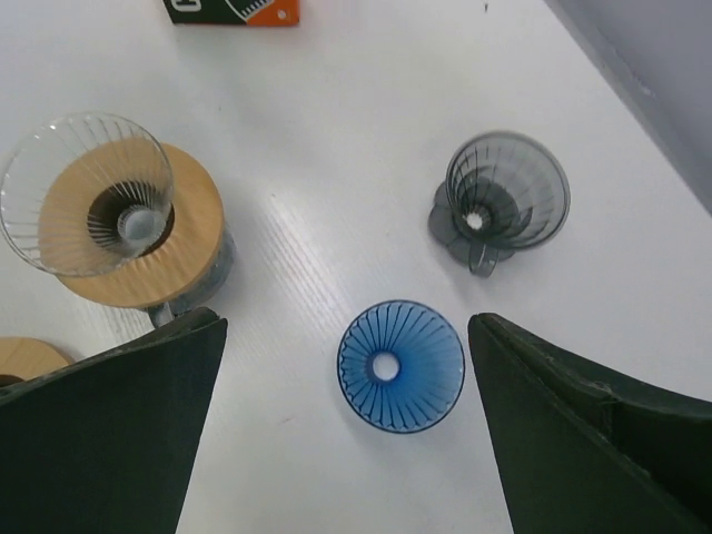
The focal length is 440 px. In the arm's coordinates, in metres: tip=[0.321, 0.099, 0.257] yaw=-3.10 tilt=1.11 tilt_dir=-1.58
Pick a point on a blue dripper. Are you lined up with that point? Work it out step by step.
Blue dripper: pixel (401, 365)
Where the gripper would land if lowered straight down: (323, 350)
Error right in the picture ≈ 0.070 m
Error up in the picture ≈ -0.013 m
Picture right, in the arm's axes = (cos(yaw), sin(yaw)) = (cos(-3.10), sin(-3.10)) = (-0.999, -0.042)
Picture up, in the arm's axes = (-sin(yaw), cos(yaw)) = (0.042, -0.999)
Move = error right * picture right + error up * picture up = 0.070 * (-0.999, -0.042) + (-0.013) * (0.042, -0.999) = (-0.070, 0.010) m
New position = tip + move = (0.321, 0.099) + (-0.070, 0.010) = (0.251, 0.109) m
Length of the move = sqrt((-0.070)^2 + 0.010^2) = 0.071 m
Lined up (within 0.02 m)? 0.071 >= 0.02, so no
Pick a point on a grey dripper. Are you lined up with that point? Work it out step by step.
Grey dripper: pixel (503, 200)
Where the gripper would land if lowered straight down: (323, 350)
Error right in the picture ≈ 0.166 m
Error up in the picture ≈ 0.138 m
Picture right, in the arm's axes = (cos(yaw), sin(yaw)) = (cos(-3.10), sin(-3.10)) = (-0.999, -0.042)
Picture up, in the arm's axes = (-sin(yaw), cos(yaw)) = (0.042, -0.999)
Move = error right * picture right + error up * picture up = 0.166 * (-0.999, -0.042) + 0.138 * (0.042, -0.999) = (-0.160, -0.145) m
New position = tip + move = (0.321, 0.099) + (-0.160, -0.145) = (0.161, -0.046) m
Length of the move = sqrt((-0.160)^2 + (-0.145)^2) = 0.216 m
Lined up (within 0.02 m)? 0.216 >= 0.02, so no
